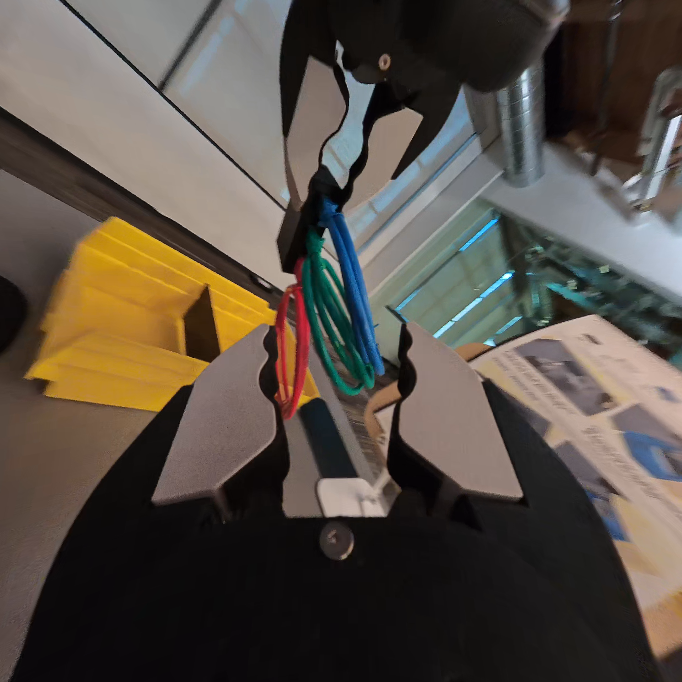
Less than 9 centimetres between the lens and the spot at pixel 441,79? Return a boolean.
false

